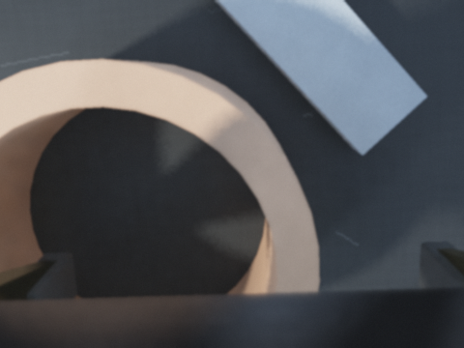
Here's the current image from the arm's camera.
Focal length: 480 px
Operator: Where along the depth axis is the point at (312, 29), counting from the camera? Reply in plain English.
Robot: In this image, the depth of the point at (312, 29) is roughly 0.13 m.
Operator: From this vantage point, how far off is the block near (331, 63)? Reply in plain English.
Robot: Judging by eye, the block near (331, 63) is 0.13 m from the camera.
Operator: Distance from the block near (331, 63) to the point at (312, 29)? Reply in plain English.
Robot: The block near (331, 63) lies at a distance from the point at (312, 29) of about 0.01 m.
Operator: What distance is the point at (453, 165) from the camera at? Reply in plain English.
Robot: In camera coordinates, the point at (453, 165) has a depth of 0.15 m.
Operator: Give me the range from the camera to the point at (132, 114). Reply in plain English.
Robot: Along the camera's viewing axis, the point at (132, 114) is 0.15 m out.
Operator: What's the camera depth reading for the point at (106, 47)? Reply in plain English.
Robot: The picture puts the point at (106, 47) at a depth of 0.14 m.
Operator: Give an estimate of the distance between the point at (52, 10) and the point at (453, 165). Reply in plain English.
Robot: Going straight from the point at (52, 10) to the point at (453, 165) covers 0.13 m.
